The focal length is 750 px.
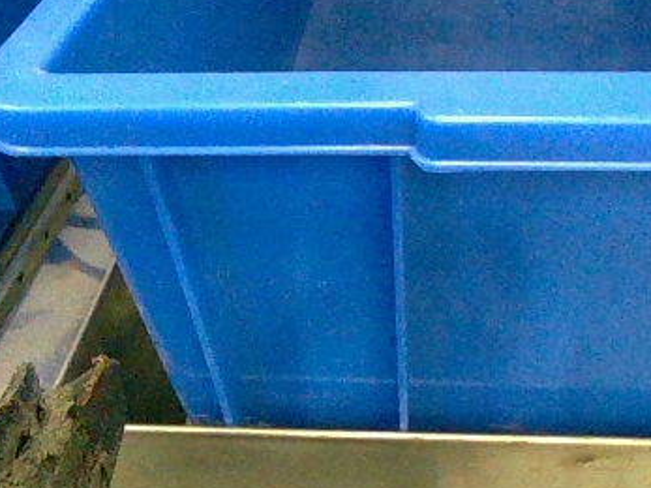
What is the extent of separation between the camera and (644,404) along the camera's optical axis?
0.840ft

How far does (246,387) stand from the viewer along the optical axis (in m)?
0.277

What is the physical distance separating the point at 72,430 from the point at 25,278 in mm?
318

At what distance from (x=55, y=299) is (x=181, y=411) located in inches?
3.87

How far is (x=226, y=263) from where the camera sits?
226 millimetres

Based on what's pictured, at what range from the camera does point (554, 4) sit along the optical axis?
55.4 cm

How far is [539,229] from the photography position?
197 mm

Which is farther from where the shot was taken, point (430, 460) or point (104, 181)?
point (430, 460)

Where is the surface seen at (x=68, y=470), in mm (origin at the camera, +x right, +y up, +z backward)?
(-29, -25, -87)

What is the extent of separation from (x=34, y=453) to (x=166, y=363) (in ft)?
0.622

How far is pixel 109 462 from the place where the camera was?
0.097 meters

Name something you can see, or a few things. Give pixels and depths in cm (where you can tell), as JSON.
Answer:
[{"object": "empty blue box", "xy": [507, 122], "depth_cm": 15.9}, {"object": "steel crossbar", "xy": [454, 487]}]

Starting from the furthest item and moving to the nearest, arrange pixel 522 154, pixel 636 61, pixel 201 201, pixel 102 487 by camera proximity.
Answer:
pixel 636 61
pixel 201 201
pixel 522 154
pixel 102 487

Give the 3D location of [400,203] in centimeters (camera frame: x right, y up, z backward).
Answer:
(2.0, 1.1, -19.4)

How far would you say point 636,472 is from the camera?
25.6 cm

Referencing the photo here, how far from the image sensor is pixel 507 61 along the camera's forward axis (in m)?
0.502

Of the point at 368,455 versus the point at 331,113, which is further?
the point at 368,455

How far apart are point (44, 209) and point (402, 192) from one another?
0.901ft
